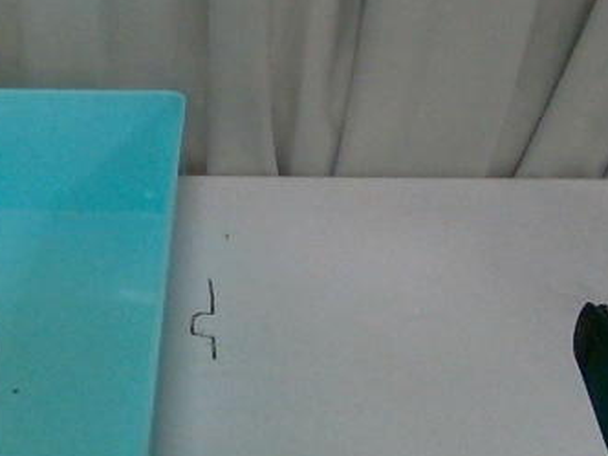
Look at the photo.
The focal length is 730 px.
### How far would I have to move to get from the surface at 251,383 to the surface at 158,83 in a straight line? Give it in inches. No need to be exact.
roughly 10 inches

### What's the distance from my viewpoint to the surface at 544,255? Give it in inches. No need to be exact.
The surface at 544,255 sits about 22 inches away.

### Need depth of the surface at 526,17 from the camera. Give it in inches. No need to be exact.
That's 21 inches.

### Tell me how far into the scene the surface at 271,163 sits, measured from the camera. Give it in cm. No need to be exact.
Depth: 60 centimetres.

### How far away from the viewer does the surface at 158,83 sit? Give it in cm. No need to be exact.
It's about 55 centimetres away.

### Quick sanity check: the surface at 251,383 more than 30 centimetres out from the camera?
yep

